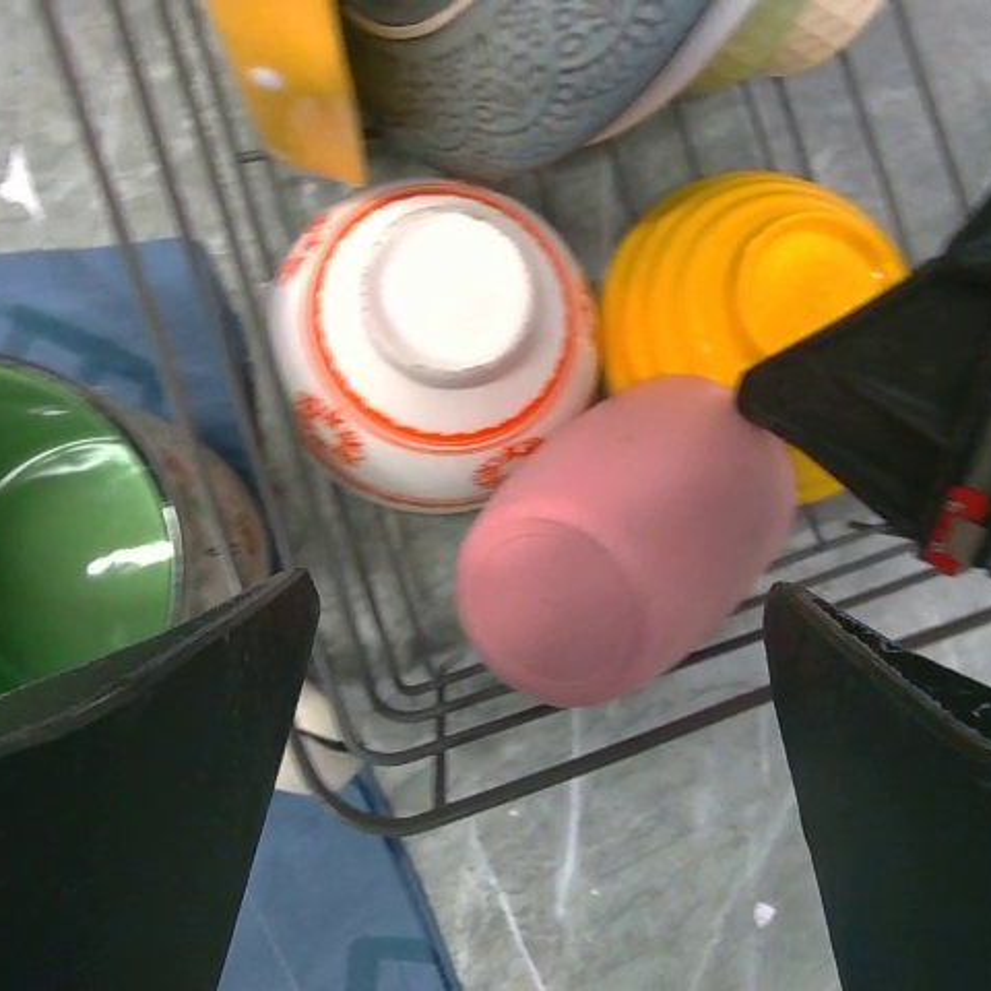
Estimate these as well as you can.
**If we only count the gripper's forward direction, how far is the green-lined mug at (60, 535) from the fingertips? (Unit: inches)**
3.0 inches

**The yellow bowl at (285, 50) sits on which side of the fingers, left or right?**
left

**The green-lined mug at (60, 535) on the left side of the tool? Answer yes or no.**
yes

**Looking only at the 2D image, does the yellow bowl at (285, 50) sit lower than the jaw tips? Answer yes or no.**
no

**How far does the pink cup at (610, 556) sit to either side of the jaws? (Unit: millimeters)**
right by 15 millimeters

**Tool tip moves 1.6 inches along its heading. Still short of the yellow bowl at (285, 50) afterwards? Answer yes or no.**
yes

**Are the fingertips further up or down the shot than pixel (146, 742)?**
up

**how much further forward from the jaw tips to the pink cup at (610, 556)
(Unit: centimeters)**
2.8 centimeters

